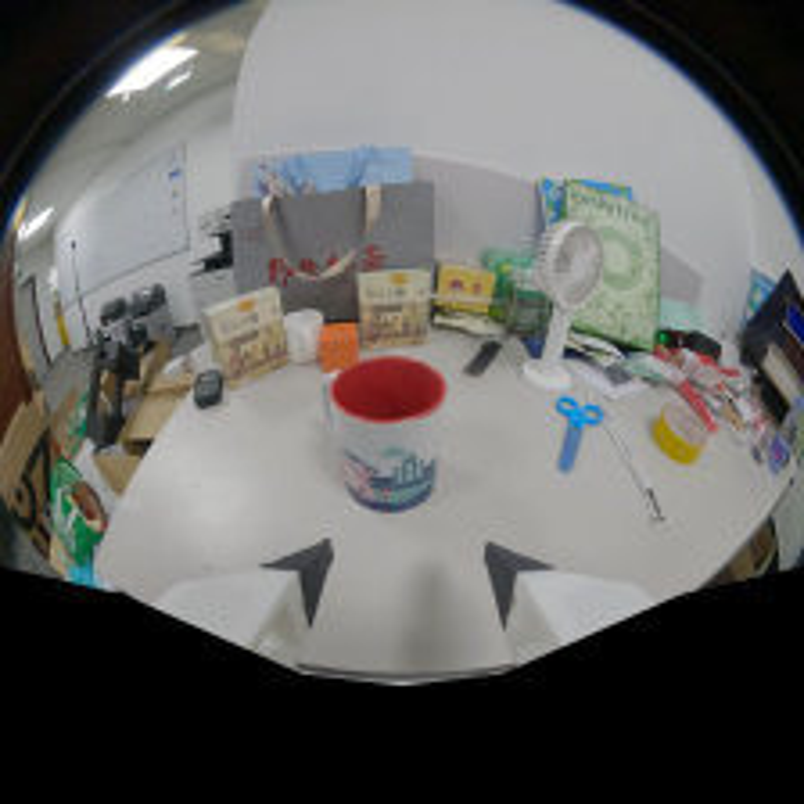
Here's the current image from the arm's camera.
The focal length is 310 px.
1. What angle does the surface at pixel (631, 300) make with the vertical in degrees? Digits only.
23
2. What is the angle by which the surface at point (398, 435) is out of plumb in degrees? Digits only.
0
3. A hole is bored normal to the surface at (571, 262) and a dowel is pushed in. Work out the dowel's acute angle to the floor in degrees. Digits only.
9
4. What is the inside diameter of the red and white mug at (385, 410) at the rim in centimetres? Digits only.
7
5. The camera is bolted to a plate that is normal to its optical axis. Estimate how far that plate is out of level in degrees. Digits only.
53
